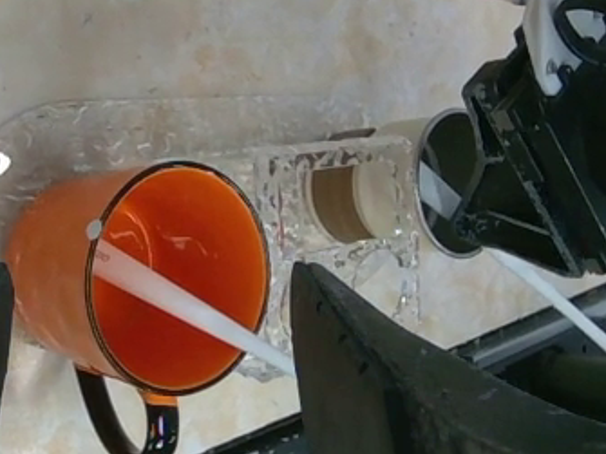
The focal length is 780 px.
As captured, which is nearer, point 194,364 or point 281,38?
point 194,364

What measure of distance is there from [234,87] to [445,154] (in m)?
0.117

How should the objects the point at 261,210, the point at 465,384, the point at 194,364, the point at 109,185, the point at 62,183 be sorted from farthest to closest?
the point at 261,210, the point at 62,183, the point at 194,364, the point at 109,185, the point at 465,384

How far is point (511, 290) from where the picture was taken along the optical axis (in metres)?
0.621

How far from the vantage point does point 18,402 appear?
34.5 cm

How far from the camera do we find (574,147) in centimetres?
32.6

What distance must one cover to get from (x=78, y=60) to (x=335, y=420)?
29.2 cm

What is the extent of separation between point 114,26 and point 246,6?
90mm

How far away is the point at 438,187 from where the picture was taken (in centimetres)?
42.0

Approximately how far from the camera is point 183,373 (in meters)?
0.310

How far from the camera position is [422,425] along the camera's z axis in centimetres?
8.2

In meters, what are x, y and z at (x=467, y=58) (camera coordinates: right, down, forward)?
(0.114, -0.121, 0.583)

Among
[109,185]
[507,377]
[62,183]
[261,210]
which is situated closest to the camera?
[109,185]

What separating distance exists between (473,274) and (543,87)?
0.285m

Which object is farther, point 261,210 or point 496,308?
point 496,308

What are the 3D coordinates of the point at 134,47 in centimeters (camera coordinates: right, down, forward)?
(-8.5, -9.1, 38.6)

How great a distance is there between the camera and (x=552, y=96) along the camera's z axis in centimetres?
31.9

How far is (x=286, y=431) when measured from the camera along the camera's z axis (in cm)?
47.4

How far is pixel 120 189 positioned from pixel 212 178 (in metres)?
0.043

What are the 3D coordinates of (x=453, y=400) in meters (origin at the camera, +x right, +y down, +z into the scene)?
(0.015, 0.018, 0.087)

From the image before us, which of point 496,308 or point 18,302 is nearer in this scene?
point 18,302

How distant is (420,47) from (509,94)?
22.9 cm

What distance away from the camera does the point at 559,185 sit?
336 millimetres
